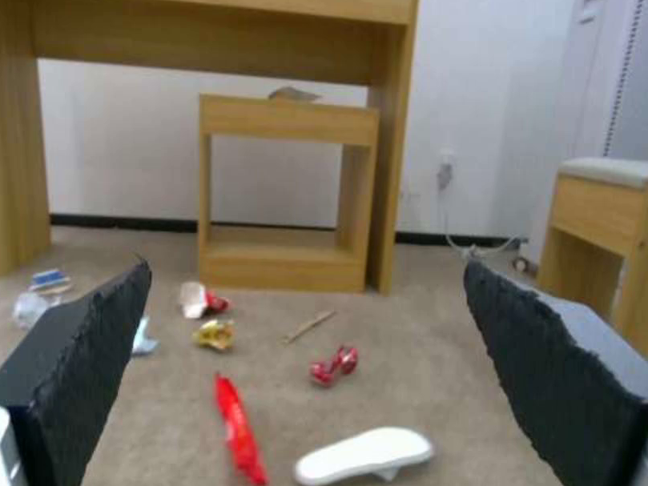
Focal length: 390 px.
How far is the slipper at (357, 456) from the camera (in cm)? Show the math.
Actual size ≈ 24.2 cm
Edge pixels: (298, 461), (432, 450)
Size in the image = √((432 - 298)² + (461 - 450)²) = 134 px
Depth = focal length × actual size / size in the image = 390 × 24.2 / 134 = 70.4 cm
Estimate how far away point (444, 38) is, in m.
1.826
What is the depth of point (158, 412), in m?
0.762
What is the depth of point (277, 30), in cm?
148.6
